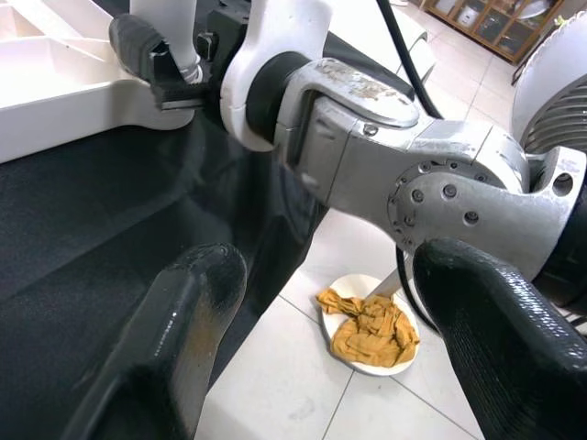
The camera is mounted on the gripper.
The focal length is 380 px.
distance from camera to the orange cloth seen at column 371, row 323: 89 centimeters
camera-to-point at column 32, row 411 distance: 13 centimeters
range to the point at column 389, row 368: 87 centimeters
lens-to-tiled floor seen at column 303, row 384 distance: 83 centimeters
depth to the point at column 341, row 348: 87 centimeters
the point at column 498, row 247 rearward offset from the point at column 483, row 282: 6 centimeters
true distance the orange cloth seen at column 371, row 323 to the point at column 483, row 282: 87 centimeters
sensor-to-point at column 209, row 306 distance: 8 centimeters
